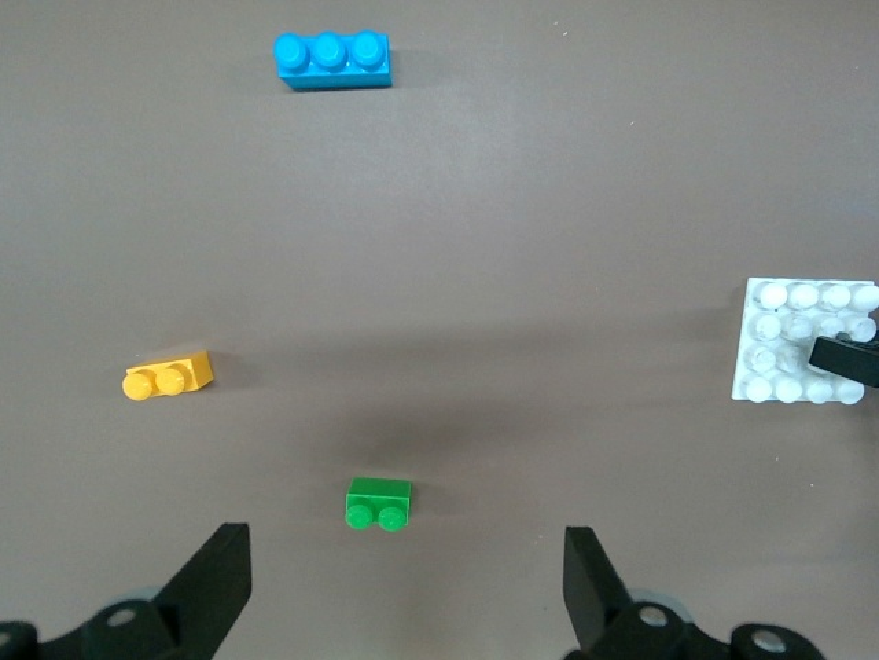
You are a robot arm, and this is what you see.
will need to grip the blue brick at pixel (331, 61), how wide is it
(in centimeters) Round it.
around 4cm
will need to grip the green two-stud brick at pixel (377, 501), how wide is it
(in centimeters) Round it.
around 4cm
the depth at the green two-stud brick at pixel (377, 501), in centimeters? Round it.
around 53cm
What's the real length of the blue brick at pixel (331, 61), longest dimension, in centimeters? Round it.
around 9cm
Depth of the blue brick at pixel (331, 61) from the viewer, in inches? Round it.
around 17in
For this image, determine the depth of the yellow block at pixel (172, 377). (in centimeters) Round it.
around 49cm
